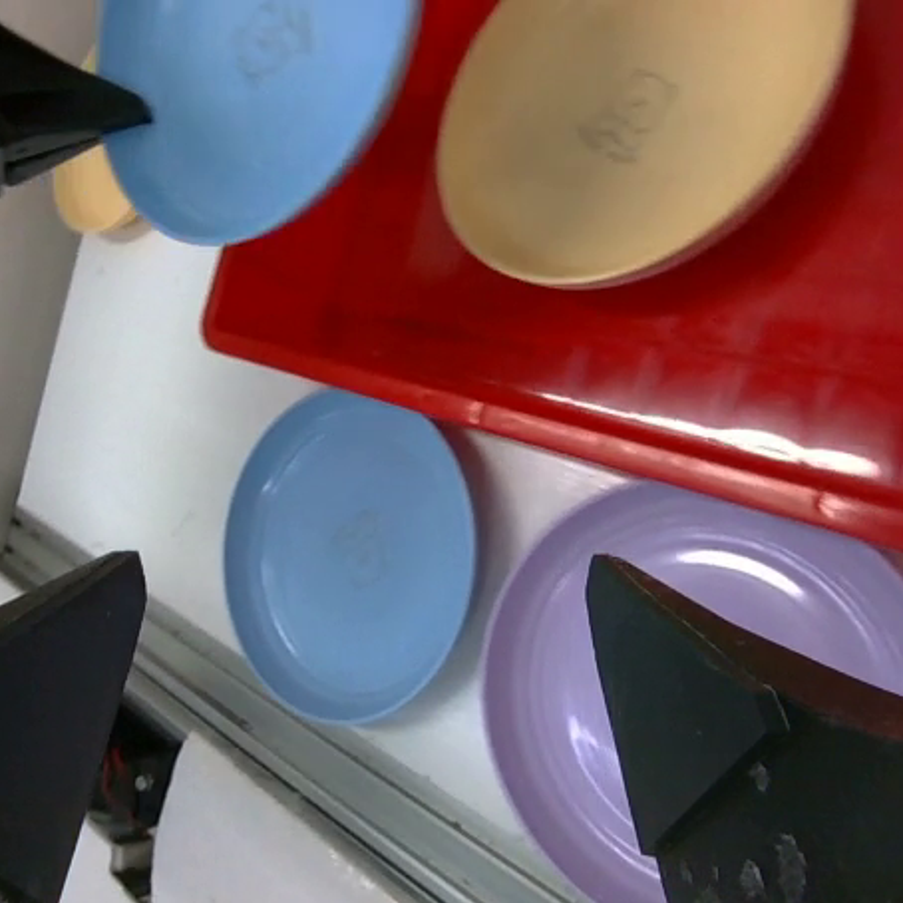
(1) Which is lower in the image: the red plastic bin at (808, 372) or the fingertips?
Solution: the fingertips
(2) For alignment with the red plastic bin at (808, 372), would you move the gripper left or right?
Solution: right
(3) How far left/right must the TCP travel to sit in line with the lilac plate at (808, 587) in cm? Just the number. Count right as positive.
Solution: 18.0
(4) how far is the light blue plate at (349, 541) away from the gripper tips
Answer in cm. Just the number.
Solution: 33.9
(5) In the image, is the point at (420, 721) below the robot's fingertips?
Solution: yes
